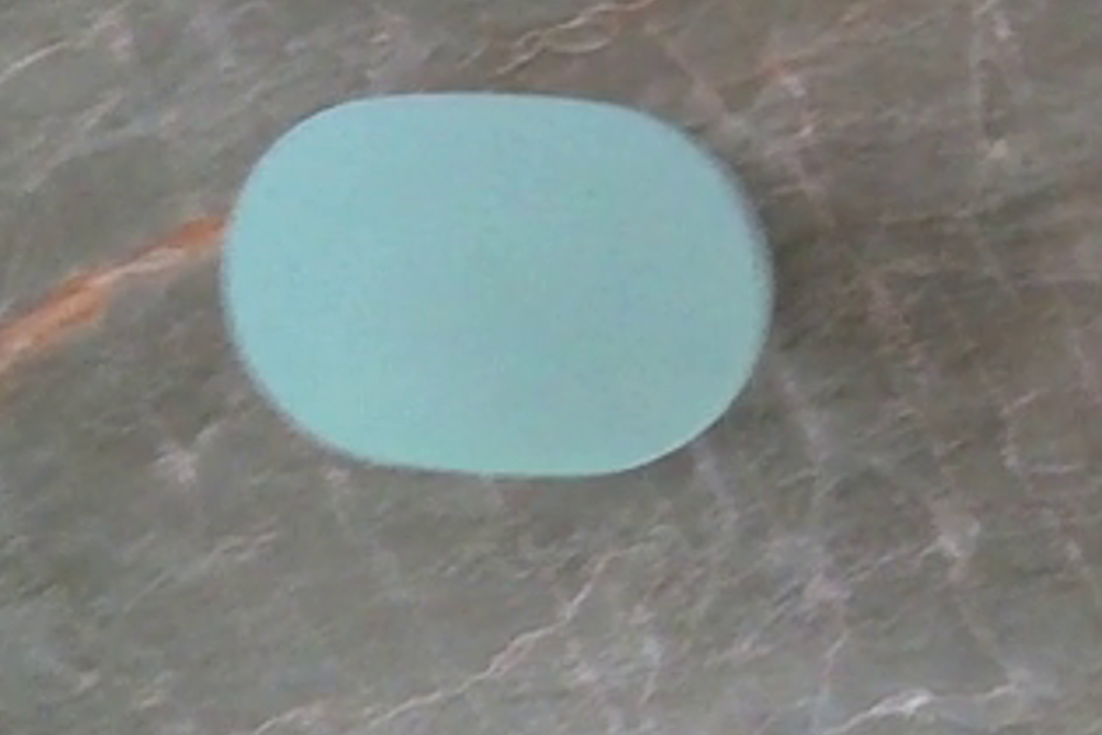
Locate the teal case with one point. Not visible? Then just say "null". x=495, y=278
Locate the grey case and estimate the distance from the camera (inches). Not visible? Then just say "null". null
